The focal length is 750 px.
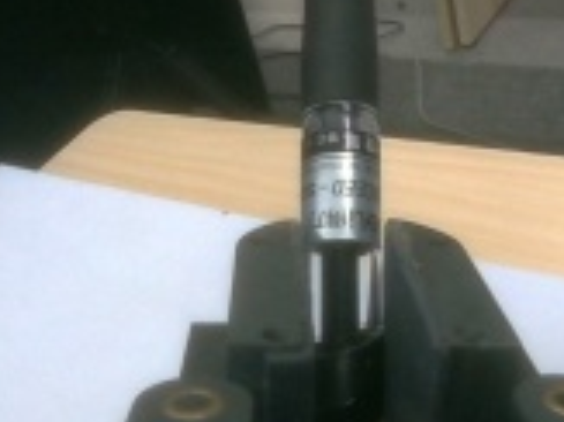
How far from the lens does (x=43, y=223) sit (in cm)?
43.0

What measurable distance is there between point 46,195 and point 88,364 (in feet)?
0.51

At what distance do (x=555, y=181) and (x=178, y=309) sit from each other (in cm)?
19.2

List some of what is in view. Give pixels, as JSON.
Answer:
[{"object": "black pen", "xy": [340, 25]}]

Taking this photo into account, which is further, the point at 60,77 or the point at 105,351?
the point at 60,77

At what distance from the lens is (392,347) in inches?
3.70

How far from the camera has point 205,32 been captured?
129.8 centimetres

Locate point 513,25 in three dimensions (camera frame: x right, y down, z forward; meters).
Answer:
(0.529, -0.421, 1.729)

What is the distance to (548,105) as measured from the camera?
1.48 meters

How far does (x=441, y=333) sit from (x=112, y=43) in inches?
44.82

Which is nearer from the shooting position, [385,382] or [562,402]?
[562,402]

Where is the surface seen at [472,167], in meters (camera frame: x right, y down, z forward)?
(0.099, -0.022, 0.392)

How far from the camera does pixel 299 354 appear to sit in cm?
7.6

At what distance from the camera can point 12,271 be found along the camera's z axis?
0.40m

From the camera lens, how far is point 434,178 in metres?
0.39

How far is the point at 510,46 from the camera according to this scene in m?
1.67

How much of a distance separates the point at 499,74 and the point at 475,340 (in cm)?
161.5

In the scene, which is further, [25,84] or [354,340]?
[25,84]
